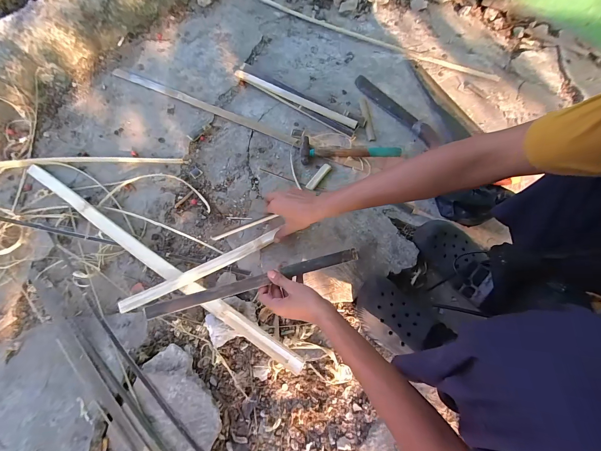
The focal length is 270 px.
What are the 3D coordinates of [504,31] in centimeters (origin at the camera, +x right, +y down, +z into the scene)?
(77.9, -74.1, 101.7)

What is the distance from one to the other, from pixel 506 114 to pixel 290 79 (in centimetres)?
71.0

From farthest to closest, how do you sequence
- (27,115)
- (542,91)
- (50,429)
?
1. (542,91)
2. (27,115)
3. (50,429)

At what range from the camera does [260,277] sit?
533mm

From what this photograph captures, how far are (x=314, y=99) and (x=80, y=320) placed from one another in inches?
32.98

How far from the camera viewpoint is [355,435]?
0.547 meters

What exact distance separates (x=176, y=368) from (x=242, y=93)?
0.793m

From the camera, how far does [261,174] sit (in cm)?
74.5

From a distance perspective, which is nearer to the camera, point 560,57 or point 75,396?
point 75,396

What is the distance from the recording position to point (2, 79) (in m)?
0.771

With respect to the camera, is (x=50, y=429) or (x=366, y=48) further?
(x=366, y=48)

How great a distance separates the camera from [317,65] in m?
0.928

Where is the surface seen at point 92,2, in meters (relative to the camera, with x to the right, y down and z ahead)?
(-0.675, -0.724, 0.865)

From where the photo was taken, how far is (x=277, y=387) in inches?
22.71

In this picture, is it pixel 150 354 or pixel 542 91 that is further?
pixel 542 91

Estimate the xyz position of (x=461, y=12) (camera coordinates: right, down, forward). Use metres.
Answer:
(0.613, -0.811, 1.014)

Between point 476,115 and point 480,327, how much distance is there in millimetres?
862

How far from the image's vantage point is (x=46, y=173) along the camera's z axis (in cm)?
73.4

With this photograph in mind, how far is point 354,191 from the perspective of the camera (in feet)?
1.562

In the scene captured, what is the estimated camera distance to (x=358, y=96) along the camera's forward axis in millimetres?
858

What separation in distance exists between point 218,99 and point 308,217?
57.7 centimetres

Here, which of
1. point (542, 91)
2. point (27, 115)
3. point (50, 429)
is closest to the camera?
point (50, 429)

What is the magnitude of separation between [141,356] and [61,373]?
159 millimetres
